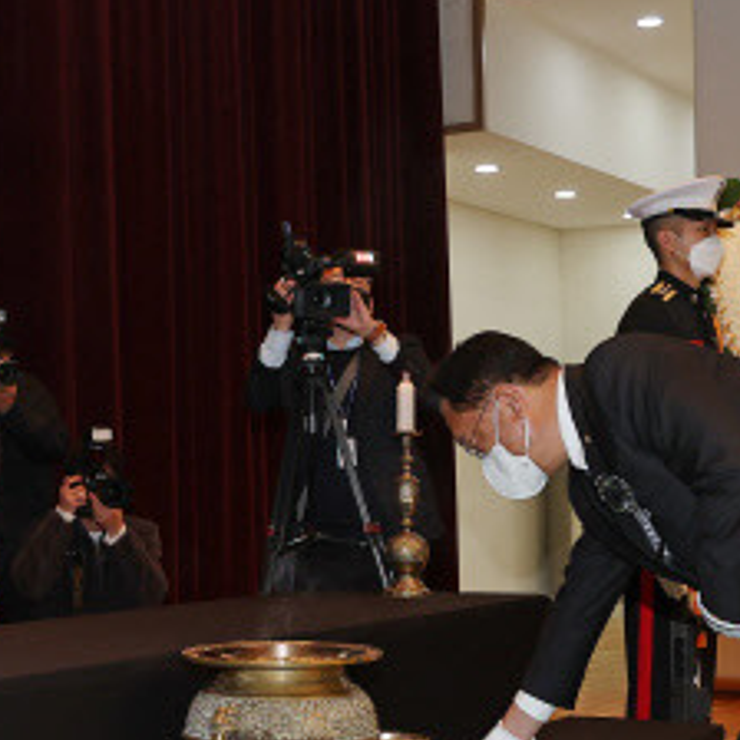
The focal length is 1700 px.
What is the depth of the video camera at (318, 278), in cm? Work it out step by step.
Opposite edges: (280, 233), (380, 266)
True size ≈ 23.2 cm
Size in pixels = sqrt((380 - 280)^2 + (266 - 233)^2) = 105 px
Depth = focal length * true size / size in pixels = 1700 * 23.2 / 105 = 375.6 cm
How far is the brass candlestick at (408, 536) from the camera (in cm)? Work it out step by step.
Opposite edges: (409, 435), (409, 598)
True size ≈ 35.0 cm
Size in pixels = 598 - 435 = 163 px
Depth = focal length * true size / size in pixels = 1700 * 35.0 / 163 = 365.0 cm
